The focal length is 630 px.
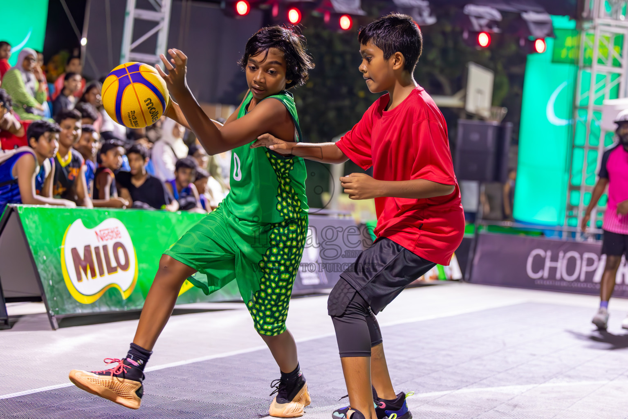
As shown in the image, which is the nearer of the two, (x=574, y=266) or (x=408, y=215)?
(x=408, y=215)

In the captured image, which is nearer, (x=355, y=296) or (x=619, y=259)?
(x=355, y=296)

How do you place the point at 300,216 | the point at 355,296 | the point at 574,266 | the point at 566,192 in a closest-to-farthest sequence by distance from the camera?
the point at 355,296, the point at 300,216, the point at 574,266, the point at 566,192

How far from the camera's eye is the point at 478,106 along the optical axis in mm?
16938

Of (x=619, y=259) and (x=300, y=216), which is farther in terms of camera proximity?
(x=619, y=259)

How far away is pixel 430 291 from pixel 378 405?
7507 mm

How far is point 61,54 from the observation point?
35.8 ft

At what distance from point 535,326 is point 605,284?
915mm

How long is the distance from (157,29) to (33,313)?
5.94 metres

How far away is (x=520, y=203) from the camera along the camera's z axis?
16.4m

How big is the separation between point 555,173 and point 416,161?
48.0 feet

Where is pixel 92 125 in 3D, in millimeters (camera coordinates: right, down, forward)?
(-2957, -1128, 8352)

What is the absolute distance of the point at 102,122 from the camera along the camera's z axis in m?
9.36

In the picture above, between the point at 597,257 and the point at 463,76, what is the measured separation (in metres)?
9.12

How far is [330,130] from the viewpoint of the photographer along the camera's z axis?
1789 cm

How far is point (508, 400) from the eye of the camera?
12.9 ft

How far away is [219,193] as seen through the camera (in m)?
10.1

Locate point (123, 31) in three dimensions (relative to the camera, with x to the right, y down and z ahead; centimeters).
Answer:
(-377, -351, 1237)

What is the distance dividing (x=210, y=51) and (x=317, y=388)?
38.3ft

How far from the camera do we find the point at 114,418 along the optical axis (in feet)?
9.99

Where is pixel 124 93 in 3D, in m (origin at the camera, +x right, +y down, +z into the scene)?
(-0.96, -0.59, 3.15)

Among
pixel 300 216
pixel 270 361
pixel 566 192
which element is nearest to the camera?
pixel 300 216

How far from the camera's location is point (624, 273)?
1099 centimetres
